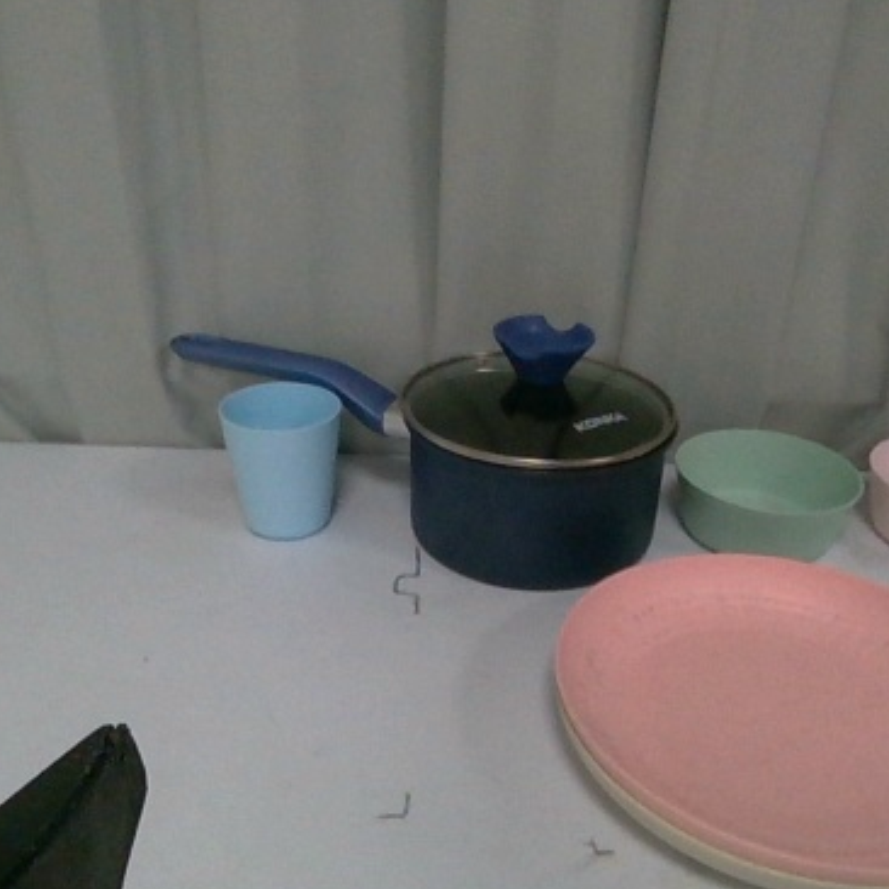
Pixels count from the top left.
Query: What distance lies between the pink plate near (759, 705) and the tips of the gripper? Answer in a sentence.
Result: Right now, the pink plate near (759, 705) is 0.414 m from the gripper tips.
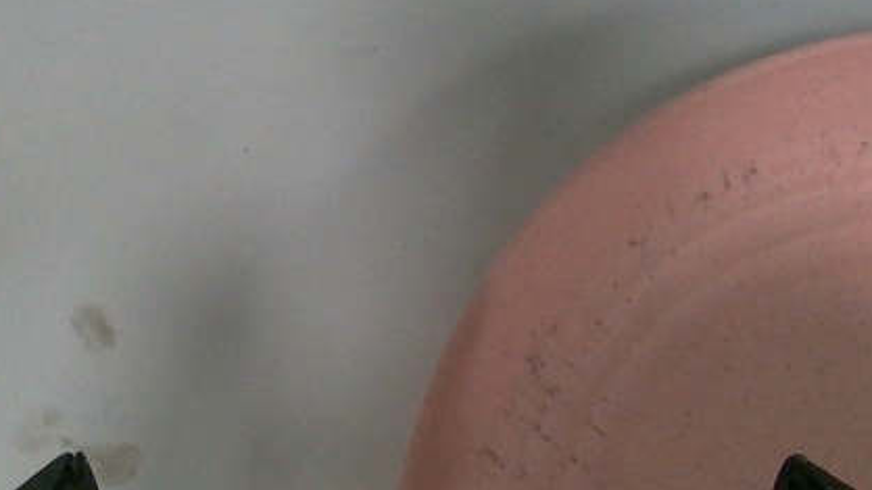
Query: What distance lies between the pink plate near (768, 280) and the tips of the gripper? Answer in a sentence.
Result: Right now, the pink plate near (768, 280) is 0.105 m from the gripper tips.
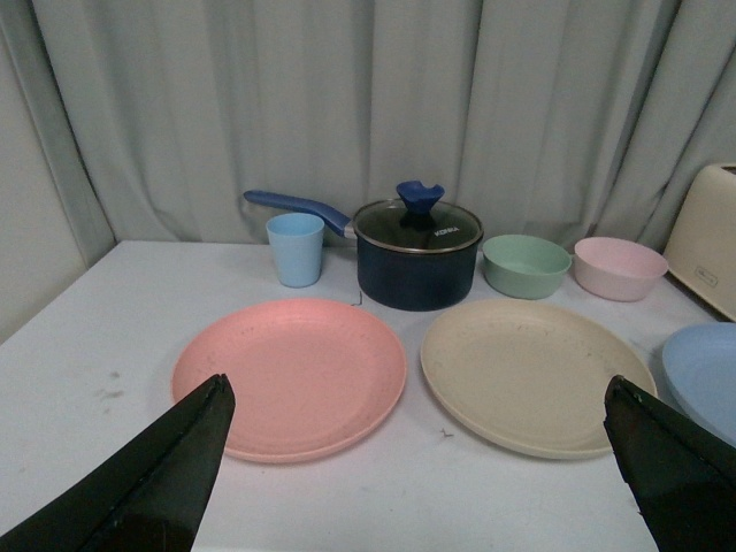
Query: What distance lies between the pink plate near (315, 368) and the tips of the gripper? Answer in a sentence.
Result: Right now, the pink plate near (315, 368) is 0.393 m from the gripper tips.
